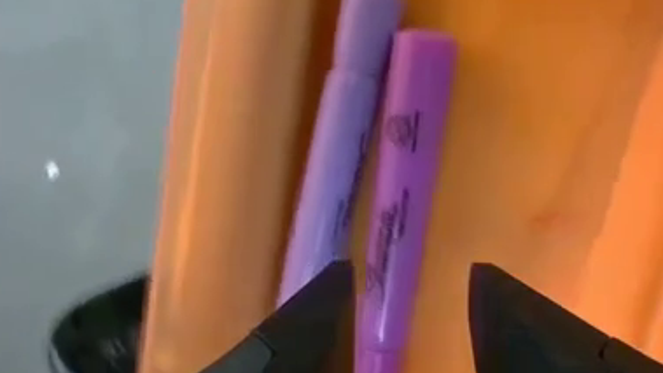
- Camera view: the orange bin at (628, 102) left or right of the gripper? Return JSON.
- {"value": "right"}
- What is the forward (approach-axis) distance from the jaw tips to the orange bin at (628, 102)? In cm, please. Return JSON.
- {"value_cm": 6.1}
